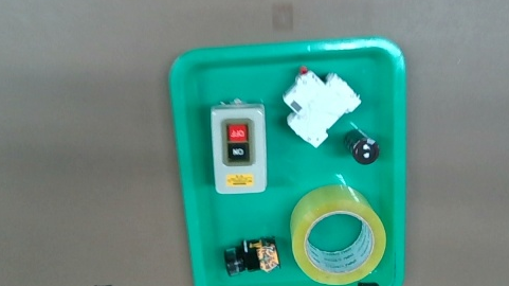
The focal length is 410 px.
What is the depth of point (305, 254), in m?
0.481
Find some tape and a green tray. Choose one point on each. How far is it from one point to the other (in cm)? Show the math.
Tape: pixel (346, 265), depth: about 50.1 cm
Green tray: pixel (210, 76), depth: about 47.7 cm
Difference across the image: about 28.0 cm
Depth difference = 50.1 - 47.7 = 2.4 cm
Straight-line distance = sqrt(difference across the image^2 + depth difference^2) = sqrt(28.0^2 + 2.4^2) = 28.1 cm
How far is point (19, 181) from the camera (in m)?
0.503
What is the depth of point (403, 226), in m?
0.498
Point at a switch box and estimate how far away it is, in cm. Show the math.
Pixel: (237, 124)
Edges: (237, 103), (240, 193)
Span in pixels = sqrt((240 - 237)^2 + (193 - 103)^2) = 90 px
True span: about 10.0 cm
Distance = focal length * true span / span in pixels = 410 * 10.0 / 90 = 45.6 cm
